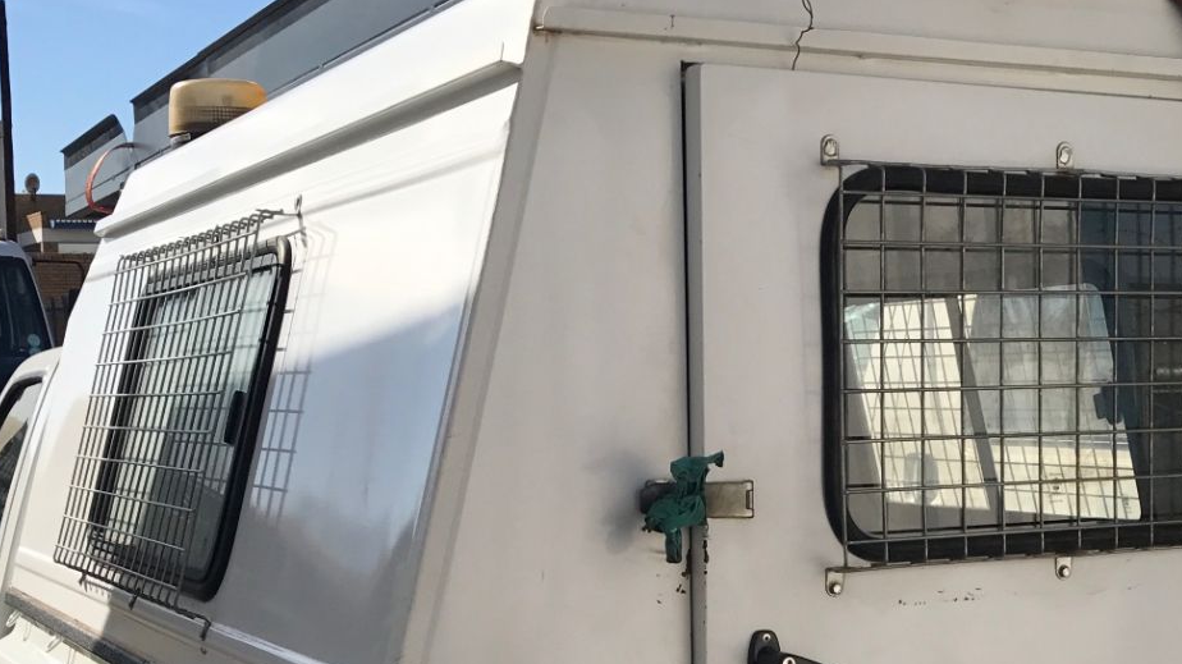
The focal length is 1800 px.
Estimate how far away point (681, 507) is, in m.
2.344
